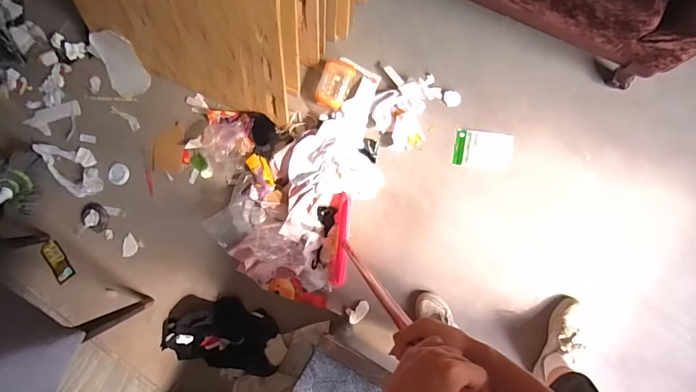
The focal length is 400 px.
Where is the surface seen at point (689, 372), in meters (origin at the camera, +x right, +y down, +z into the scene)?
(1.093, 0.563, 1.291)

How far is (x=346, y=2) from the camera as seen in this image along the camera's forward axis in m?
1.318

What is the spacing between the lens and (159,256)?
158.6 centimetres

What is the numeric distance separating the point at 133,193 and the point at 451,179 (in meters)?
1.237

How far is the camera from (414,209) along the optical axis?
1.400 m

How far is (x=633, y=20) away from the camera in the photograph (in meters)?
0.896

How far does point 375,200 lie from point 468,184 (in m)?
0.320

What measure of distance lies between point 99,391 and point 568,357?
1.704 m

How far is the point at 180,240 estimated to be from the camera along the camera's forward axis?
157.3 cm

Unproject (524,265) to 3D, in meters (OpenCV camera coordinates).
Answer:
(0.592, 0.232, 1.355)

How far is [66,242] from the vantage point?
1638mm

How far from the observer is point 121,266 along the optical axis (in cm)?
160.7

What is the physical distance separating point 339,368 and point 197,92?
3.651ft

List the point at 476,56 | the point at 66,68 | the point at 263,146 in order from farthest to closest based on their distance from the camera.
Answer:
the point at 66,68 > the point at 263,146 > the point at 476,56

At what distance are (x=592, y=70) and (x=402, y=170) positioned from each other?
2.261 ft

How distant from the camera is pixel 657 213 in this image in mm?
1315

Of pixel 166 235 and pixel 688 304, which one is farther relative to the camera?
pixel 166 235

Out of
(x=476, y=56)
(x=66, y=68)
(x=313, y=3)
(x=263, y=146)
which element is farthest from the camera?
(x=66, y=68)

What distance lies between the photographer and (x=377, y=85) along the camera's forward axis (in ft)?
4.635

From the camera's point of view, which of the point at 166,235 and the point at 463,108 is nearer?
the point at 463,108

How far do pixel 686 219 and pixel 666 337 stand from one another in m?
0.385

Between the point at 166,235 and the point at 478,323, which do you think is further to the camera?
the point at 166,235

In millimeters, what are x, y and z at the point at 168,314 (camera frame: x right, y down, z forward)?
(-690, 454, 1547)
